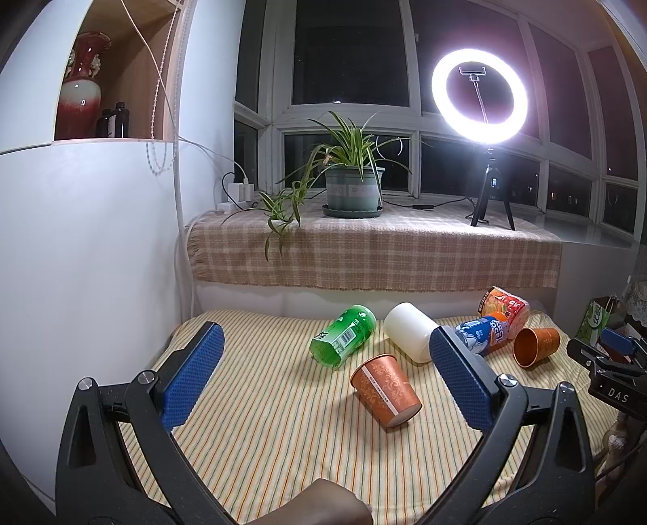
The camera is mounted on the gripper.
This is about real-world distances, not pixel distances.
distance from the spot at (132, 372) to the spot at (525, 178): 1844 millimeters
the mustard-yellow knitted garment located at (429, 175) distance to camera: Not in frame
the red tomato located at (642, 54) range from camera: Not found
the orange patterned paper cup located at (384, 388) depth value: 263 millimeters
nearest pick (the spot at (286, 122), the spot at (110, 278)): The spot at (110, 278)
